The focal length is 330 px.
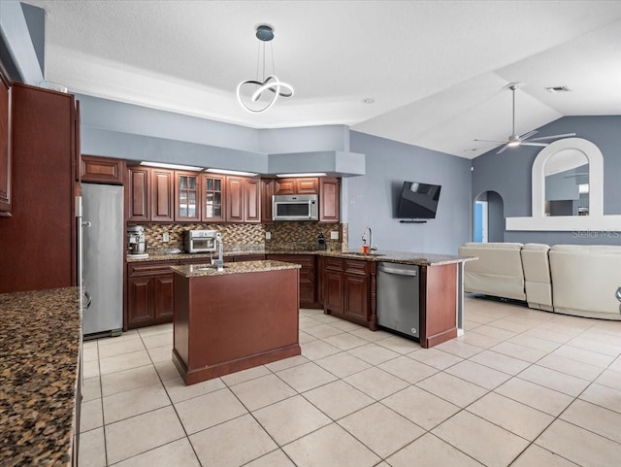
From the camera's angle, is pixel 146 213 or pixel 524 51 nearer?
pixel 524 51

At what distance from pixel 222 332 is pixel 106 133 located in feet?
9.27

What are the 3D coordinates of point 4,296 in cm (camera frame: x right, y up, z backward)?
(-172, -35, -186)

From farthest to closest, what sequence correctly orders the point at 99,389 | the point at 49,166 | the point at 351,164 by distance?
the point at 351,164, the point at 99,389, the point at 49,166

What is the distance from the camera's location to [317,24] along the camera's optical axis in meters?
2.88

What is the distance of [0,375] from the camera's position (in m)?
0.88

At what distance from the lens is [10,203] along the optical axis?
1921mm

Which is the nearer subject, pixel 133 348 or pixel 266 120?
pixel 133 348

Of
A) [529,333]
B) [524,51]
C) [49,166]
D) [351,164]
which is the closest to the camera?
[49,166]

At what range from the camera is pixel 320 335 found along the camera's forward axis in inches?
156

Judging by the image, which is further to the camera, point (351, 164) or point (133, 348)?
point (351, 164)

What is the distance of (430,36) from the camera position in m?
3.05

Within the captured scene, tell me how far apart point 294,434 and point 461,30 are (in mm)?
3516

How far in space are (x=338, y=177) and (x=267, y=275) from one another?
2.85 meters

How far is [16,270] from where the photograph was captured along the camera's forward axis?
2.01 meters

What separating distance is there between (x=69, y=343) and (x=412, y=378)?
2553 mm

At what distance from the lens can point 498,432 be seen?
209 cm

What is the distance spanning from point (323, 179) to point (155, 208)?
2562 mm

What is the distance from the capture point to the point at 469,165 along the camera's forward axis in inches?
350

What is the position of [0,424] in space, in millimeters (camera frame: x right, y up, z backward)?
(-603, -372, -644)

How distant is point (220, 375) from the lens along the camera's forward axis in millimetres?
2891

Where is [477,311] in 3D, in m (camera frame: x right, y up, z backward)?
(2.54, -1.18, -5.02)

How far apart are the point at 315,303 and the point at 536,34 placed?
163 inches
